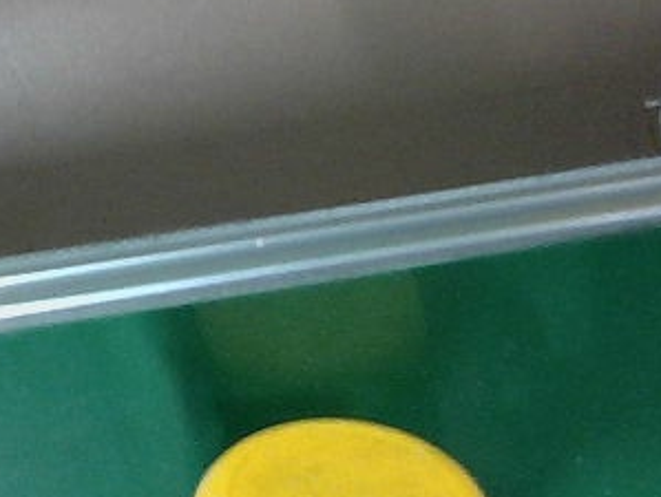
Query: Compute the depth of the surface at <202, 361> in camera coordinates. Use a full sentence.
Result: From where the picture was taken, the surface at <202, 361> is about 15.1 cm away.
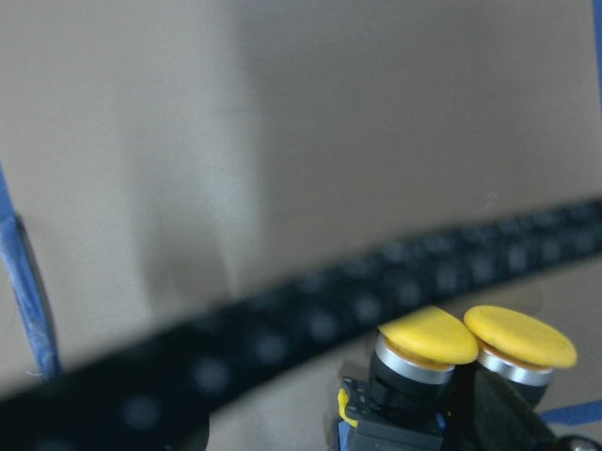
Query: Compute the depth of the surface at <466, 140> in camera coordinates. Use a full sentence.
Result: From where the picture was taken, the surface at <466, 140> is about 17.1 cm away.
